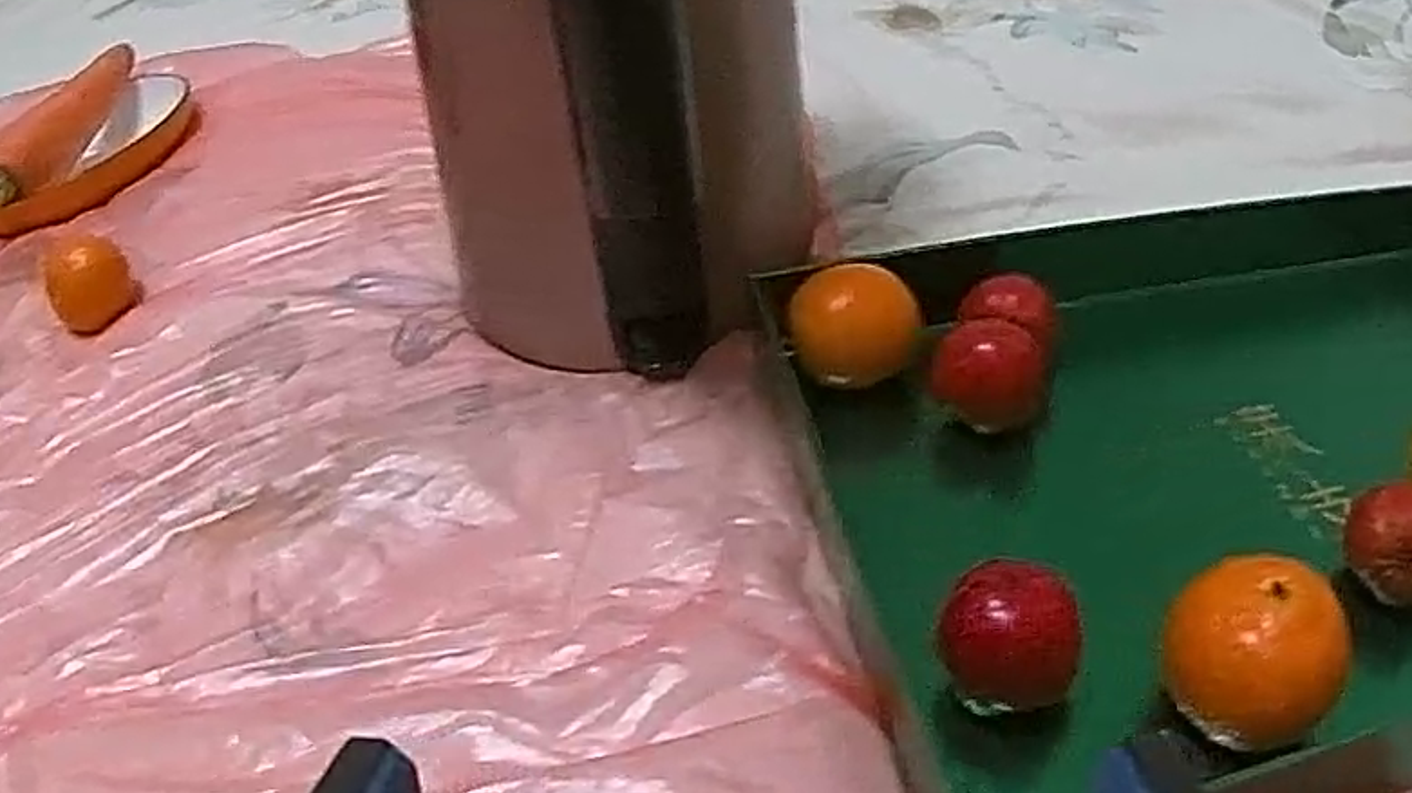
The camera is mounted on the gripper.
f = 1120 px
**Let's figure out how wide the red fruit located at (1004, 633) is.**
32 mm.

